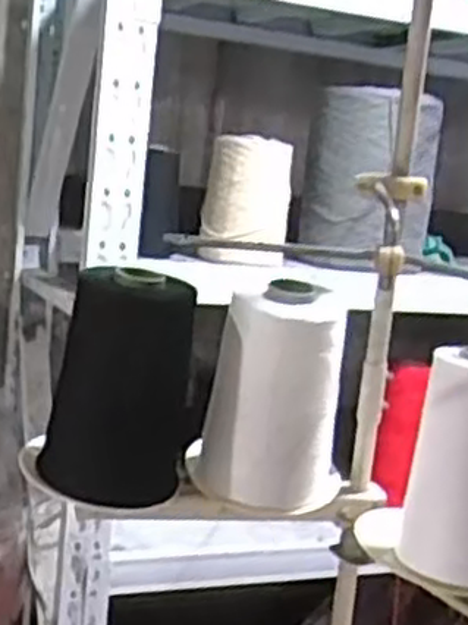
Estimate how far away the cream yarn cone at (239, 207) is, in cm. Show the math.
Endpoints: (244, 134), (244, 264)
Actual span ≈ 19.3 cm
Span in pixels = 264 − 134 = 130 px
Focal length ≈ 970 px
Depth = focal length × actual span / span in pixels = 970 × 19.3 / 130 = 144.0 cm
